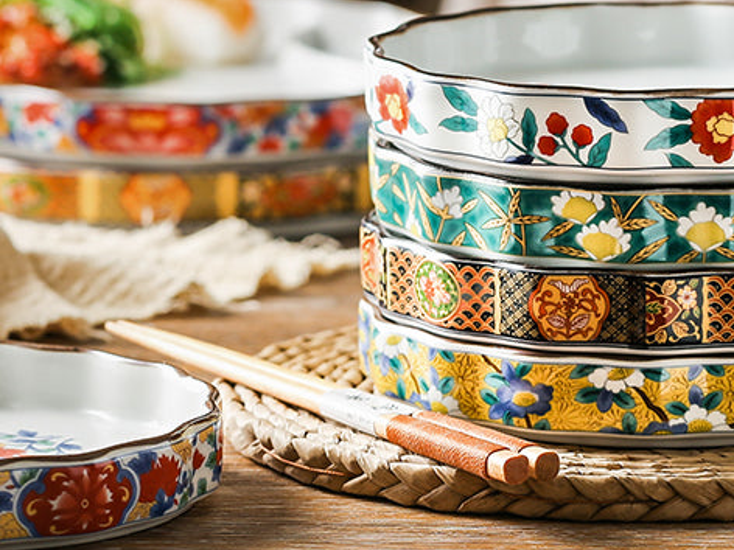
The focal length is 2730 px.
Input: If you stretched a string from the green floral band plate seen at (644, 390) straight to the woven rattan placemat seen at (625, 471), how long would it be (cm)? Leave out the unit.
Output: 3.1
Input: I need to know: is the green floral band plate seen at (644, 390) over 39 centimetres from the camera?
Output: Yes.
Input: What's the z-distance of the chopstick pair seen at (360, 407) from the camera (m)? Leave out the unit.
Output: 0.980
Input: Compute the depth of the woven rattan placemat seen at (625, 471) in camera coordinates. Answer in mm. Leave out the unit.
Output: 948
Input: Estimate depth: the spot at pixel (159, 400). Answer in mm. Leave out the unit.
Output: 973
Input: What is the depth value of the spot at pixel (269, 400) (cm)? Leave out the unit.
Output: 102.4
